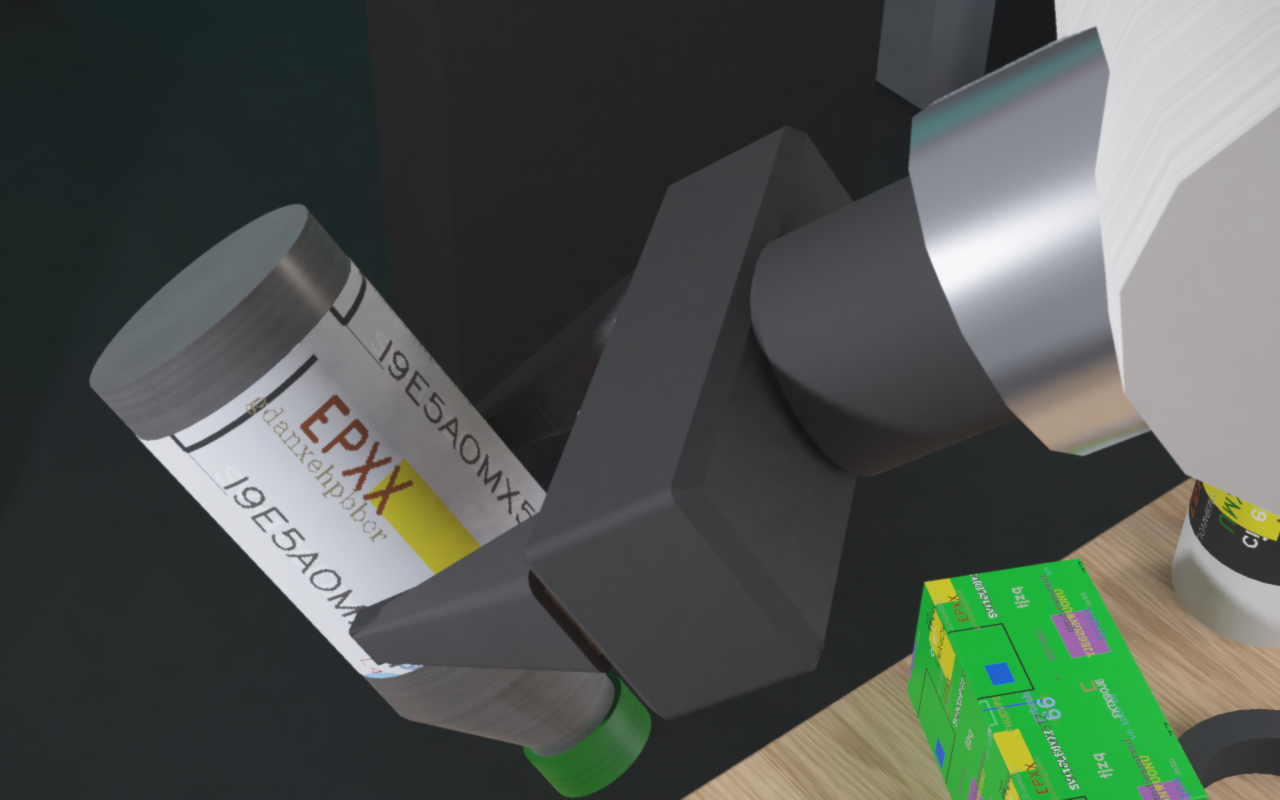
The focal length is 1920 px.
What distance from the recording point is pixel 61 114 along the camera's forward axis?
2.806m

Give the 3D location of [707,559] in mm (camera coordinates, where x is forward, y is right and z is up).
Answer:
(344, 12, -29)

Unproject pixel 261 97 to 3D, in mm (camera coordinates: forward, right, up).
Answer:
(2847, -561, 448)

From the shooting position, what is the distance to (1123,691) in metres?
0.749

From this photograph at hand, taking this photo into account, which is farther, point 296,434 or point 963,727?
point 963,727

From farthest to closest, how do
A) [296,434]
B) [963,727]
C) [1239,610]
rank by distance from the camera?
1. [1239,610]
2. [963,727]
3. [296,434]

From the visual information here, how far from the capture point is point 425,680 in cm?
43.6

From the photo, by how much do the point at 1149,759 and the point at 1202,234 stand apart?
47.1cm

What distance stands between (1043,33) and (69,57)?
145.2cm

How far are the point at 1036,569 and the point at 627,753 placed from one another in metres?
0.369

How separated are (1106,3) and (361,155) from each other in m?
2.459

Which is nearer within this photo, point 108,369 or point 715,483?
point 715,483

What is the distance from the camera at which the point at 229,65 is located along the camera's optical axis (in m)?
2.912

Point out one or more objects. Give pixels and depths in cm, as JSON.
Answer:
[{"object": "bottle", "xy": [349, 473], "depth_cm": 41.1}]

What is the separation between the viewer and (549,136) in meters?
1.969

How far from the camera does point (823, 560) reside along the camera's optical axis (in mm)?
367

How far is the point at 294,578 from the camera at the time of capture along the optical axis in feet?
1.400

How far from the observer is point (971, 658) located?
0.760m
